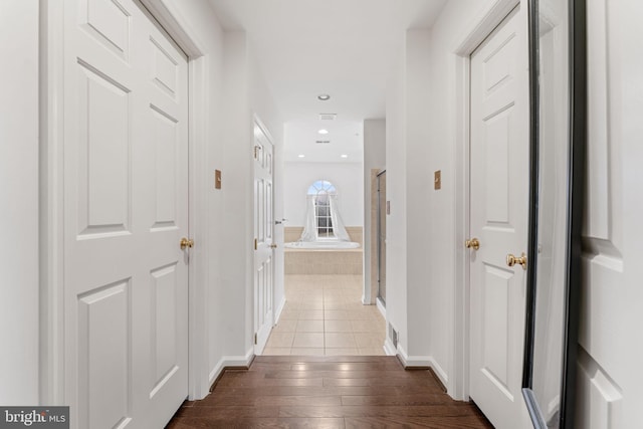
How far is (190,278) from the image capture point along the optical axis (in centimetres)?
169

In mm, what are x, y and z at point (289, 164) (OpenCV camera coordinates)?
(-787, -1249, 7805)

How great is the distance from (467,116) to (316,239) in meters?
6.07

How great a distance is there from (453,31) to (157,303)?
2.07 meters

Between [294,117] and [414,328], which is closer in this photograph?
[414,328]

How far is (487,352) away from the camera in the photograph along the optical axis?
5.11ft

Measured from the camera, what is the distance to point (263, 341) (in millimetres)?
2629

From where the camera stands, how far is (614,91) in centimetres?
57

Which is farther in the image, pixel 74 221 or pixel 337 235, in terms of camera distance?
pixel 337 235

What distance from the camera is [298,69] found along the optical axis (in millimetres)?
2648

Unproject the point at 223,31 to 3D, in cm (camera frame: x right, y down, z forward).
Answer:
(-65, -121, 207)

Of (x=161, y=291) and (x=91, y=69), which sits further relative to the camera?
(x=161, y=291)

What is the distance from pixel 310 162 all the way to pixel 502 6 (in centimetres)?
656

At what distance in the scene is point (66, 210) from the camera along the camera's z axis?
905mm

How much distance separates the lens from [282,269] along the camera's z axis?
3.85 metres

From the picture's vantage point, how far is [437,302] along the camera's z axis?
6.48 ft

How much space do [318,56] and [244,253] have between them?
161 cm

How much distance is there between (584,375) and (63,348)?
4.25 ft

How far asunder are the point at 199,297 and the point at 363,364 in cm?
119

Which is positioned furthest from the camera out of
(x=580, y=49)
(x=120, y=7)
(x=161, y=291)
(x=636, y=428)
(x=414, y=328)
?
(x=414, y=328)

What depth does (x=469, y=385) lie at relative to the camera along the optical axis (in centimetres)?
170

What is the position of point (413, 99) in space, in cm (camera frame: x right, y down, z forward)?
(61, -75, 207)

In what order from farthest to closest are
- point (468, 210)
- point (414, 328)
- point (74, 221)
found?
point (414, 328) > point (468, 210) > point (74, 221)
